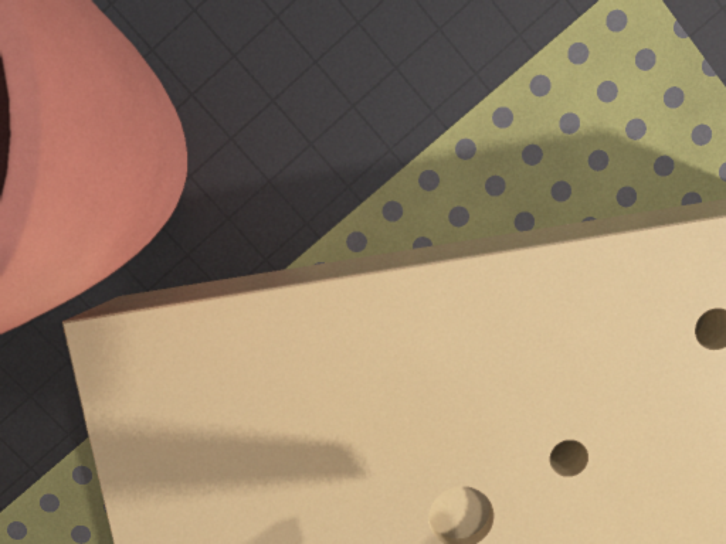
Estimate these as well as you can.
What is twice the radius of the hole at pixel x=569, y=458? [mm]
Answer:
about 10 millimetres
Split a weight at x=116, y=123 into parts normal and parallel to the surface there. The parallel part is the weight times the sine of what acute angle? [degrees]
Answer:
about 89 deg
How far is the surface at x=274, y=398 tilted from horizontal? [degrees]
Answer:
about 0 deg
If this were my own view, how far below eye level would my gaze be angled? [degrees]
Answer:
about 82 deg
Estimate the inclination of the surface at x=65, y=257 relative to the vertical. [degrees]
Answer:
about 1 deg
